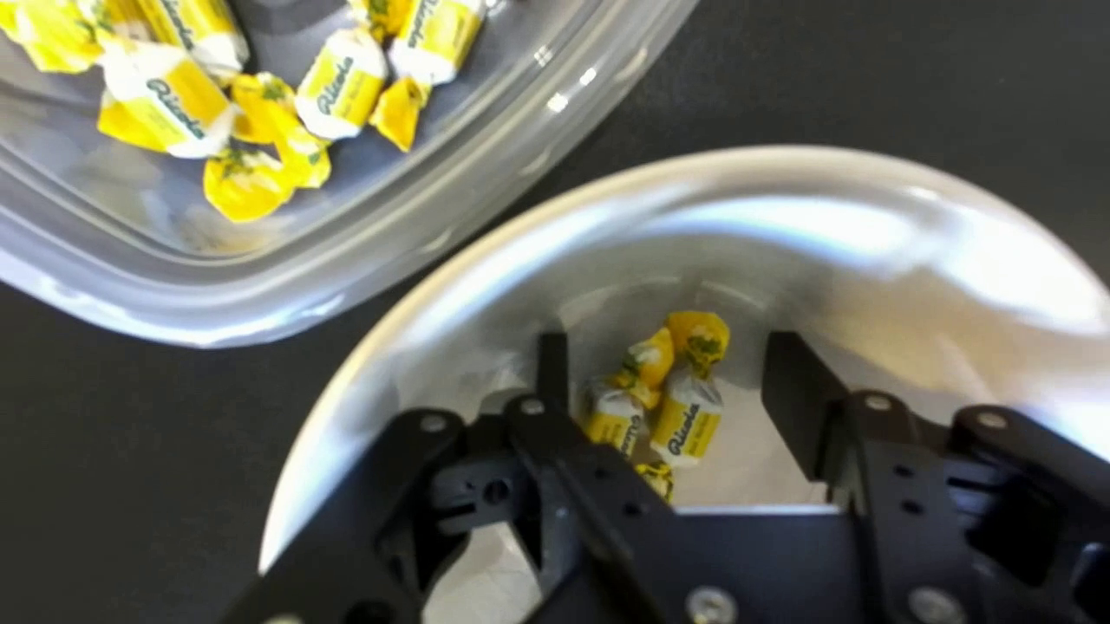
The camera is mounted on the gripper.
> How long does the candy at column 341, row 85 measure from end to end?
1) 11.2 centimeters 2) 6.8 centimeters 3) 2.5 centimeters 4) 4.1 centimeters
3
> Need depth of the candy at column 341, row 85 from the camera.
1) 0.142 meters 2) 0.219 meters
1
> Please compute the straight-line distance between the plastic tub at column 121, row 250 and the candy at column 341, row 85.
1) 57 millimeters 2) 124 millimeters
1
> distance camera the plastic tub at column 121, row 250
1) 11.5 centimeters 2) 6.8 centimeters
1
